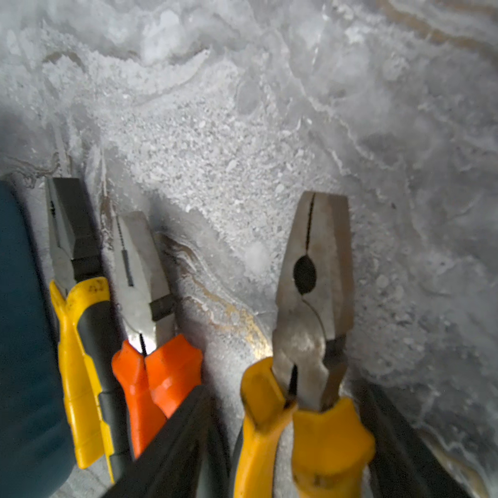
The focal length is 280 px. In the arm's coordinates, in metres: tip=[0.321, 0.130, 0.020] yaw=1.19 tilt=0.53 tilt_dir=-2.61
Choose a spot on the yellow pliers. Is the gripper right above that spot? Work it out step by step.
Yellow pliers: at (290, 384)
Spot straight below the gripper: (289, 402)
Offset right in the picture ≈ 0.003 m
Offset up in the picture ≈ 0.010 m
Picture right, in the arm's axes = (cos(yaw), sin(yaw)) = (cos(1.19), sin(1.19)) = (0.372, 0.928)
Picture up, in the arm's axes = (-sin(yaw), cos(yaw)) = (-0.928, 0.372)
Move = offset right × picture right + offset up × picture up = 0.003 × (0.372, 0.928) + 0.010 × (-0.928, 0.372) = (-0.008, 0.007) m
Target = tip + move = (0.321, 0.130) + (-0.008, 0.007) = (0.313, 0.137) m
Distance to move = √((-0.008)² + 0.007²) = 0.011 m
Lined up (within 0.02 m)? 0.011 < 0.02, so yes
